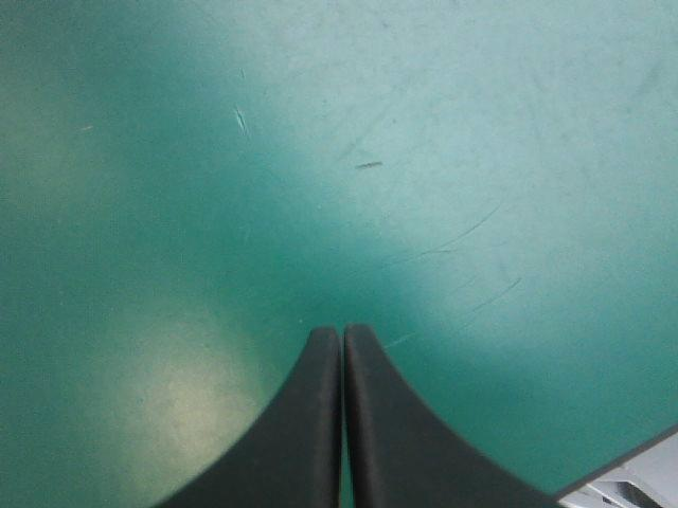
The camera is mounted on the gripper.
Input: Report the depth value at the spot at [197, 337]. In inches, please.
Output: About 7.6 in.
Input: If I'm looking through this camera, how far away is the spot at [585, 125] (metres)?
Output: That's 0.191 m.
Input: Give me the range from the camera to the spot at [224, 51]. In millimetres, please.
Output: It's roughly 201 mm from the lens.
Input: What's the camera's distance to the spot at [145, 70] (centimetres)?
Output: I'd say 20.3 cm.
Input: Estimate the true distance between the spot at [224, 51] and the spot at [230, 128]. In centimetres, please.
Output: Roughly 3.0 cm in a straight line.
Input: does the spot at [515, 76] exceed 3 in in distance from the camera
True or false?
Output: true
